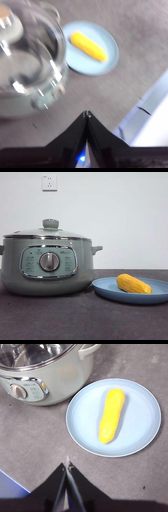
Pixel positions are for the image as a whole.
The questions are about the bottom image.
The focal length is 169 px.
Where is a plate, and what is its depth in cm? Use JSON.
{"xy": [82, 424], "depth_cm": 39.4}
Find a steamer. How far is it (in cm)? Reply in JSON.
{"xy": [56, 377], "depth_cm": 35.1}
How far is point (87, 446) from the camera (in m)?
0.364
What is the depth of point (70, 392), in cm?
39.9
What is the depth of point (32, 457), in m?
0.391
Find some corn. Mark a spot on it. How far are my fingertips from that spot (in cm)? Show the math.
Where the fingertips would meet: pixel (66, 466), depth ≈ 13.4 cm
Corn: pixel (111, 415), depth ≈ 35.6 cm
Forward = object depth − fingertip depth = 35.6 − 13.4 = 22.2 cm
Right of the fingertips ≈ 9.4 cm
Down from the fingertips ≈ -6.4 cm
Distance = √(forward² + right² + down²) = √(22.2² + 9.4² + (-6.4)²) = 24.9 cm
